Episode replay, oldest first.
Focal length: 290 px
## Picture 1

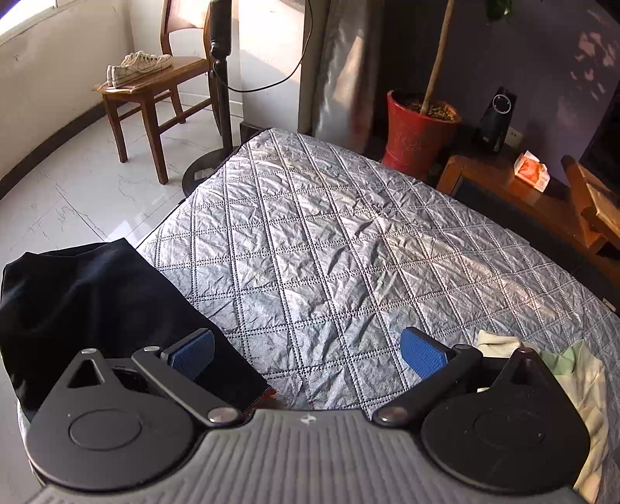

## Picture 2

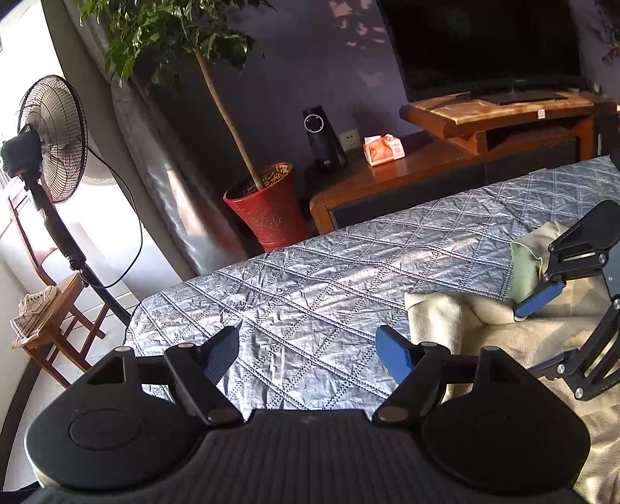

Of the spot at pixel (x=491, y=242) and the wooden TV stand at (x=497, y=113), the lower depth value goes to the spot at pixel (x=491, y=242).
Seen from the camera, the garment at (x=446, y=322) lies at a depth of 8.4 inches.
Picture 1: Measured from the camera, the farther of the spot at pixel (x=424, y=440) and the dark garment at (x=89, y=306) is the dark garment at (x=89, y=306).
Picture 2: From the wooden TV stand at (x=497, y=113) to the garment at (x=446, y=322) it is 33.6 inches.
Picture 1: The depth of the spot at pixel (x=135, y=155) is 43.1 inches.
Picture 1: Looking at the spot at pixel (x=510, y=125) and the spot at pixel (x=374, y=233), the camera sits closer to the spot at pixel (x=374, y=233).
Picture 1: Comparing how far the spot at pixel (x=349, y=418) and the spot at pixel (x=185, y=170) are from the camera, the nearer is the spot at pixel (x=349, y=418).
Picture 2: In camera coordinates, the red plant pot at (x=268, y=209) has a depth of 33.4 inches.
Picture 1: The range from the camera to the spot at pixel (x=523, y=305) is 12.6 inches.
